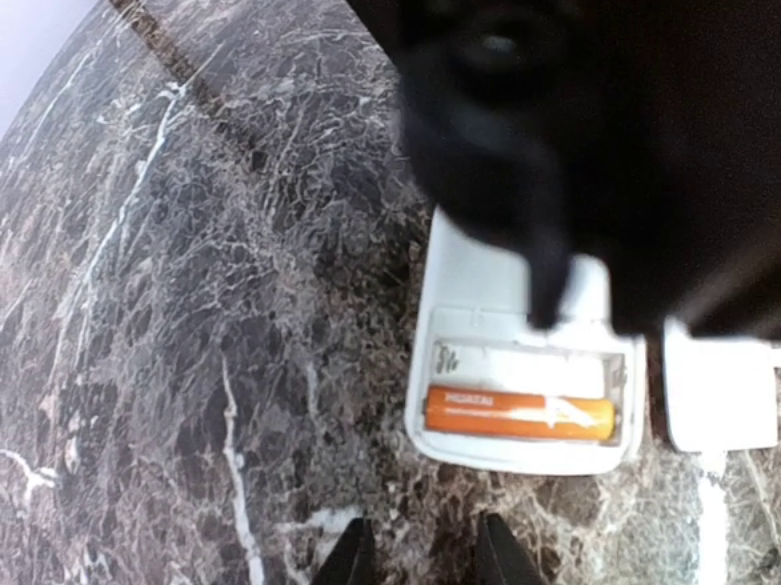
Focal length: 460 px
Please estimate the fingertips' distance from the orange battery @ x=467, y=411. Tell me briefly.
approx 30 millimetres

